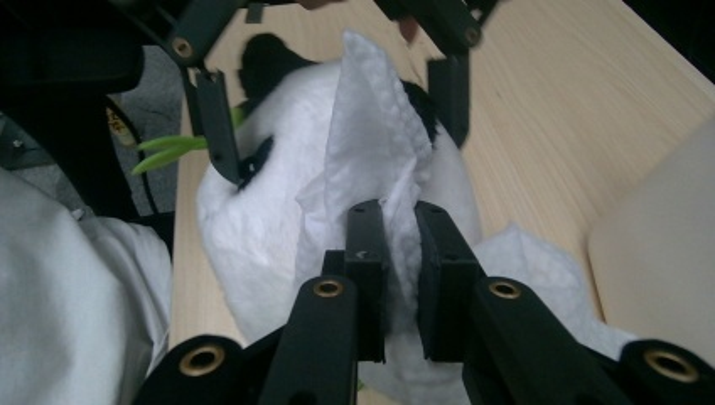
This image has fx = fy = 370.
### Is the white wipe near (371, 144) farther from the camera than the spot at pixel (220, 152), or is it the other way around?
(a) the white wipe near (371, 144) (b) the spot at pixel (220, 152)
b

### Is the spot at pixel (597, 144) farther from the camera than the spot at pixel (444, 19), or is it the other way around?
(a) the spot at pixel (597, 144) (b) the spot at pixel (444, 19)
a

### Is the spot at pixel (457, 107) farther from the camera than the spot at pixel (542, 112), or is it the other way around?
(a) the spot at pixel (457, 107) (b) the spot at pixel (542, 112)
b

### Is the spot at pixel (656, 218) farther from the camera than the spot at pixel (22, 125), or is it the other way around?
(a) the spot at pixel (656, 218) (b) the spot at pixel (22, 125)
b

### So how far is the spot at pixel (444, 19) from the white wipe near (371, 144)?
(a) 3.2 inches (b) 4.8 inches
a

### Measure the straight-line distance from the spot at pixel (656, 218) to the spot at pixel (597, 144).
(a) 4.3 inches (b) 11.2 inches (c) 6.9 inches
c

